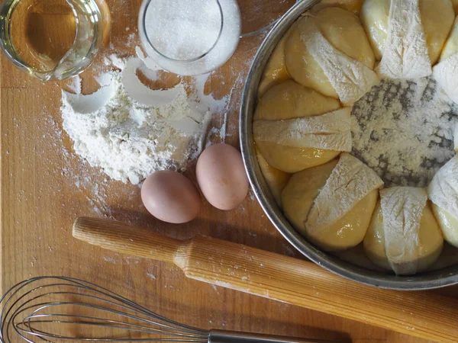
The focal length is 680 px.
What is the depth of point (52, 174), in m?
0.64
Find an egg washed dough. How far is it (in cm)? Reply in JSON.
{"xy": [305, 201], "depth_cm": 56.3}
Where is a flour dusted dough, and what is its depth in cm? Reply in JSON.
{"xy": [331, 55], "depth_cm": 56.0}
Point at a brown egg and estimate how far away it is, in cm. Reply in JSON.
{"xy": [222, 176], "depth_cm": 57.6}
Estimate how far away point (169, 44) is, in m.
0.59
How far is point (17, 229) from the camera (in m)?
0.65
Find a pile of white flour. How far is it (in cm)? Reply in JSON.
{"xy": [136, 123], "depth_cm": 60.9}
